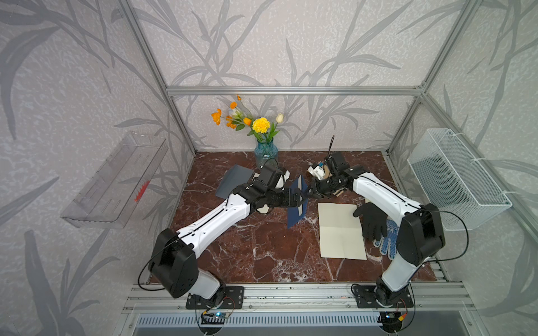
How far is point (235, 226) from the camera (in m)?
0.93
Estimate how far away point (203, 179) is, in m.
1.10
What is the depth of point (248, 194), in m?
0.58
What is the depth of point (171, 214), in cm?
102.3
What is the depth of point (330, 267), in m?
0.82
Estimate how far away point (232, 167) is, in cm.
112.7
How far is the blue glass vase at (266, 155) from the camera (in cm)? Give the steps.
Actual size ≈ 12.0 cm
Edge pixels: (254, 155), (277, 155)
Apparent size = 277 - 254 = 23 px
Focal length ≈ 210 px
Depth = focal length · actual size / apparent size = 210 · 12.0 / 23 = 109.6 cm
